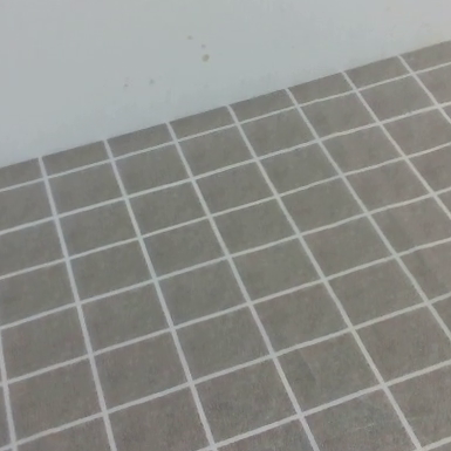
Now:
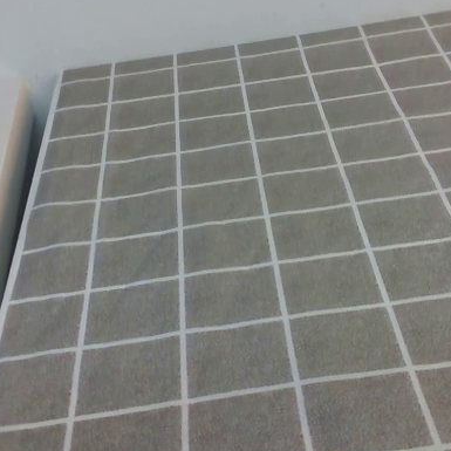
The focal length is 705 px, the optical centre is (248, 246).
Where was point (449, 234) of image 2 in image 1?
[286, 414]
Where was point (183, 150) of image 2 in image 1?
[2, 324]
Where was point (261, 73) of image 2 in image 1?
[74, 198]
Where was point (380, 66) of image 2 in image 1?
[196, 180]
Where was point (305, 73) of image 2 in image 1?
[121, 195]
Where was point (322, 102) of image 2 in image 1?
[144, 238]
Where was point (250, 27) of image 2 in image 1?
[54, 138]
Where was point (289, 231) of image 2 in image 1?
[131, 431]
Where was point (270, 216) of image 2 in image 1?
[108, 412]
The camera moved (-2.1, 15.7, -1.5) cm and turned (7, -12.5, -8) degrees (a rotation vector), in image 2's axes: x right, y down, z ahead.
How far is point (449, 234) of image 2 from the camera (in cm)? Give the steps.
Same point in image 1: (286, 414)
Lens distortion: small
Corrected for the turn = (286, 414) rotated by (-7, 12.5, 8) degrees = (417, 531)
Shift in y = 531 - 234 = 297 px
Pixels from centre = 531 - 246 = 285 px
Depth = (focal length · move down - pixels from centre · move ahead) / shift = (705 · 15.7 - 285 · (-1.5)) / 297 = (11068.5 - (-427.5)) / 297 = 11496 / 297 = 38.7 cm
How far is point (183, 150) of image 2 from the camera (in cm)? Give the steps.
Same point in image 1: (2, 324)
Lens distortion: small
Corrected for the turn = (2, 324) rotated by (-7, 12.5, 8) degrees = (148, 383)
Shift in y = 383 - 150 = 233 px
Pixels from centre = 383 - 246 = 137 px
Depth = (focal length · move down - pixels from centre · move ahead) / shift = (705 · 15.7 - 137 · (-1.5)) / 233 = (11068.5 - (-205.5)) / 233 = 11274 / 233 = 48.4 cm
